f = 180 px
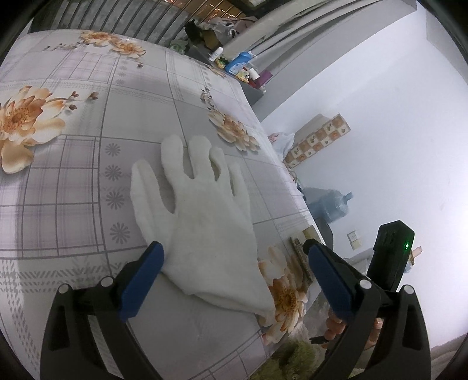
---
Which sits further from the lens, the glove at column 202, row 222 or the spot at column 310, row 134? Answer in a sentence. Of the spot at column 310, row 134 and the glove at column 202, row 222, the one farther from the camera is the spot at column 310, row 134.
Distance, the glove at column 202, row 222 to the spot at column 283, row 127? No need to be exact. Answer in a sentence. In the real scene, the glove at column 202, row 222 and the spot at column 283, row 127 are separated by 164 cm, point to point.
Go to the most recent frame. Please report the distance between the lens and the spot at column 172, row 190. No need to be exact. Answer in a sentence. The image puts the spot at column 172, row 190 at a depth of 15 cm.
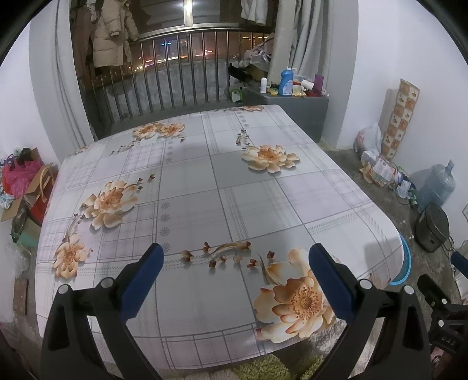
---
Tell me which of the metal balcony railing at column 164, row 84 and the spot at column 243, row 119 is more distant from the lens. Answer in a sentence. Checking the metal balcony railing at column 164, row 84 against the spot at column 243, row 119, the farther from the camera turns out to be the metal balcony railing at column 164, row 84.
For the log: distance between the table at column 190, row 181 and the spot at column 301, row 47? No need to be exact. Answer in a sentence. Taking depth into account, the table at column 190, row 181 and the spot at column 301, row 47 are 146 cm apart.
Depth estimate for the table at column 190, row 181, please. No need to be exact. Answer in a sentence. In this image, the depth of the table at column 190, row 181 is roughly 30 cm.
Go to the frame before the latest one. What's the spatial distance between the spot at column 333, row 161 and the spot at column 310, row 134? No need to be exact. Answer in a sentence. The Euclidean distance from the spot at column 333, row 161 to the spot at column 310, row 134 measures 33 cm.
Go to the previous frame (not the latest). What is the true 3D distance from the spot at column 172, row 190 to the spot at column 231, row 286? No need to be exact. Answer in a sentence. The distance from the spot at column 172, row 190 to the spot at column 231, row 286 is 9 cm.
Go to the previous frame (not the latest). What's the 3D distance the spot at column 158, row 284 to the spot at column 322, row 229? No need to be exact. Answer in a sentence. From the spot at column 158, row 284 to the spot at column 322, row 229 it is 129 cm.
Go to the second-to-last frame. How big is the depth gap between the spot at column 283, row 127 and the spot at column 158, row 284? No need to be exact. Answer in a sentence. Along the viewing axis, the spot at column 283, row 127 lies beyond the spot at column 158, row 284 by 146 cm.
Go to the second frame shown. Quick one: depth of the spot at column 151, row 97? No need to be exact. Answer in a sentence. The range from the camera to the spot at column 151, row 97 is 191 cm.
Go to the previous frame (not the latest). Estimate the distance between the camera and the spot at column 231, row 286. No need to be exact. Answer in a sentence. The range from the camera to the spot at column 231, row 286 is 13 cm.
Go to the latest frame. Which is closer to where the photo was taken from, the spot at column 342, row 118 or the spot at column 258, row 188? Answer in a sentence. Comparing the spot at column 342, row 118 and the spot at column 258, row 188, the smaller distance from the camera belongs to the spot at column 258, row 188.
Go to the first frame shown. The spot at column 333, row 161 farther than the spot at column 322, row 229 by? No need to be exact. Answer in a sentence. The extra depth of the spot at column 333, row 161 over the spot at column 322, row 229 is 33 cm.
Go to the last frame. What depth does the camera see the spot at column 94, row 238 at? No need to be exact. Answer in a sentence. The spot at column 94, row 238 appears at a camera distance of 22 cm.
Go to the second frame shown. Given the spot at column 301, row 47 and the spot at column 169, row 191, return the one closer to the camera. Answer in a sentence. Of the spot at column 301, row 47 and the spot at column 169, row 191, the lower depth value goes to the spot at column 169, row 191.
